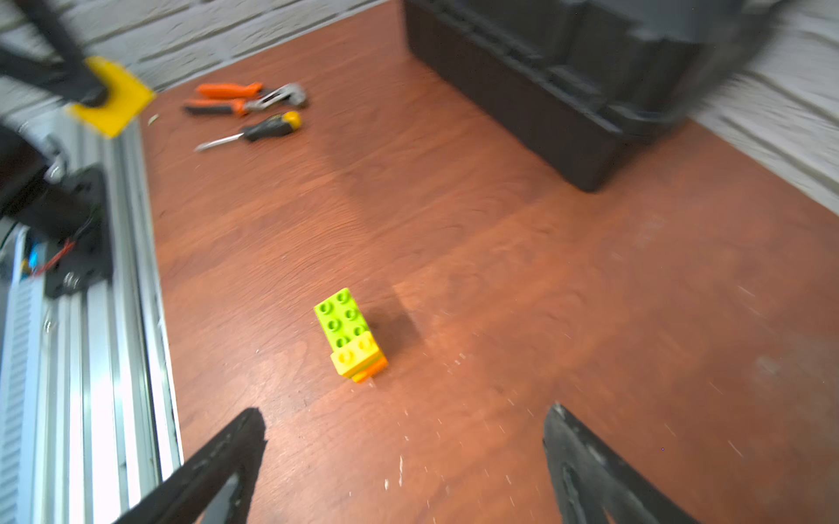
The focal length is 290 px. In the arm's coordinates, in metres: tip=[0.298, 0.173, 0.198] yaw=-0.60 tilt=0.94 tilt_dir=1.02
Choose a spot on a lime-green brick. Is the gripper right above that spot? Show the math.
Lime-green brick: pixel (342, 322)
Where the gripper would land: (419, 421)
Gap right in the picture ≈ -0.061 m
Gap up in the picture ≈ 0.068 m
Picture right, in the arm's axes = (cos(yaw), sin(yaw)) = (cos(-0.60), sin(-0.60)) = (0.825, -0.565)
Picture up, in the arm's axes = (-sin(yaw), cos(yaw)) = (0.565, 0.825)
Move = gap right × picture right + gap up × picture up = -0.061 × (0.825, -0.565) + 0.068 × (0.565, 0.825) = (-0.012, 0.091) m
Target = tip + move = (0.298, 0.173) + (-0.012, 0.091) = (0.286, 0.264) m
Length of the move = √((-0.012)² + 0.091²) = 0.092 m
Lined up (within 0.02 m)? 0.092 ≥ 0.02, so no
